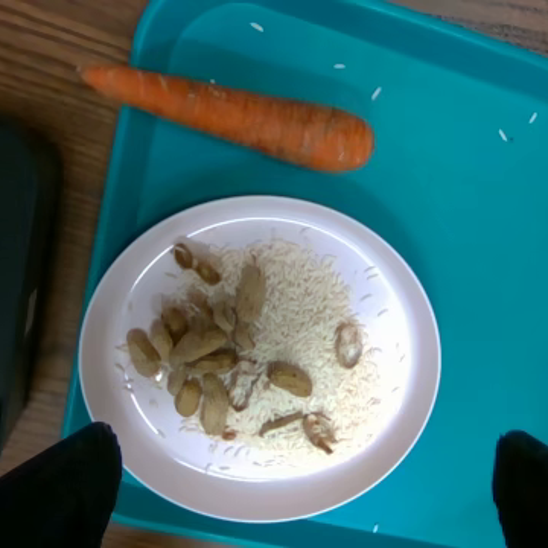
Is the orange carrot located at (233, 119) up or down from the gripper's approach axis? up
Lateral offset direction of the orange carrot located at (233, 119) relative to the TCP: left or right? left
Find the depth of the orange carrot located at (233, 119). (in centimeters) 21.4
